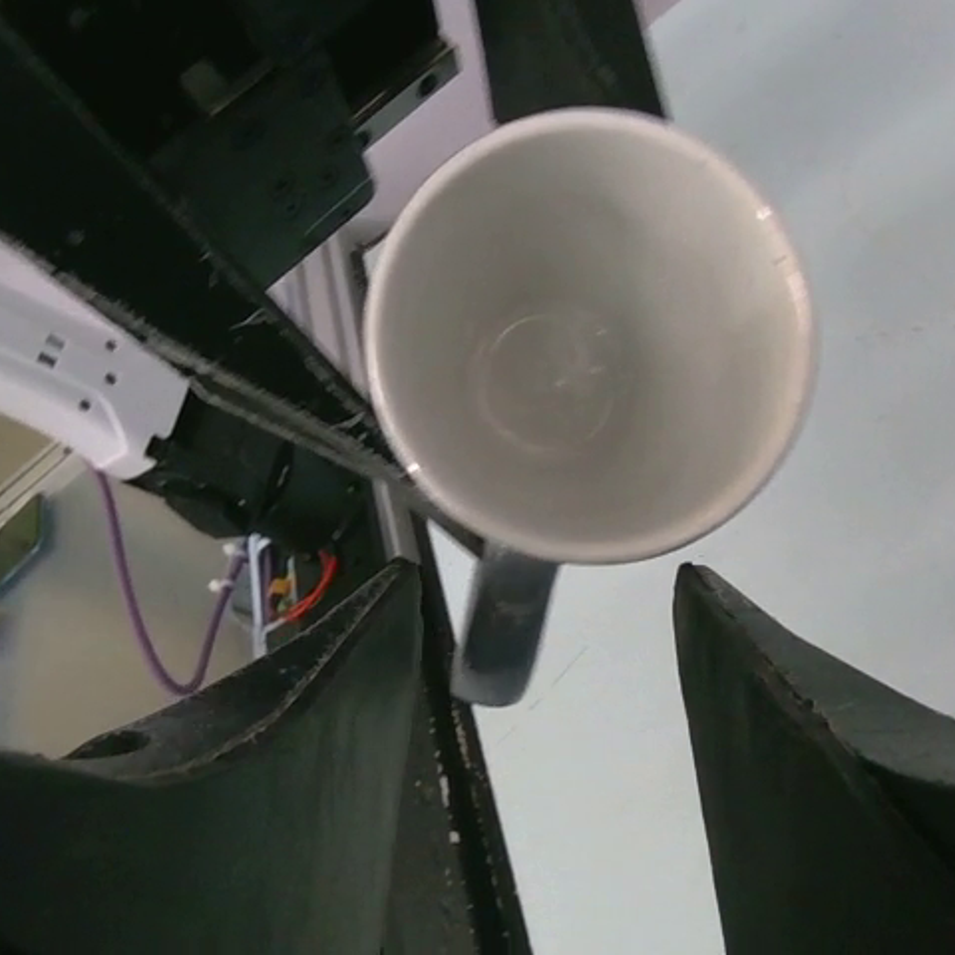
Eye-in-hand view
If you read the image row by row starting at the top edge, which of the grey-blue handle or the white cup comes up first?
the white cup
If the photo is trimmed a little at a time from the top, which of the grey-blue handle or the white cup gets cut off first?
the white cup
